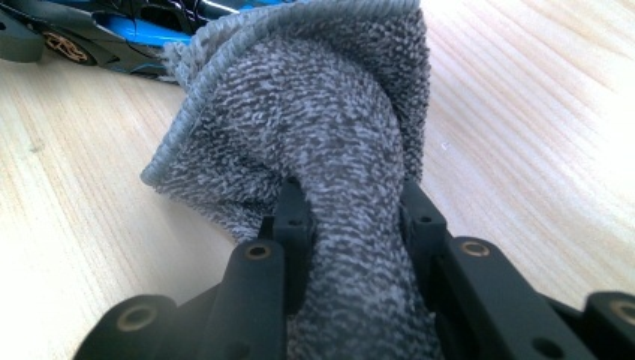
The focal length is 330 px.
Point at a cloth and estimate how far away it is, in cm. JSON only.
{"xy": [322, 128], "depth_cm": 8.1}
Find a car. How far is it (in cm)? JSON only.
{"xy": [113, 29], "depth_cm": 11.8}
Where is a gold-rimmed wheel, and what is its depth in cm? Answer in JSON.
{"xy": [60, 44], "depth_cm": 13.2}
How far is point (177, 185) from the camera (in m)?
0.091
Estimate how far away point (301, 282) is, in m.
0.070
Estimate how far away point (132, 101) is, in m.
0.136
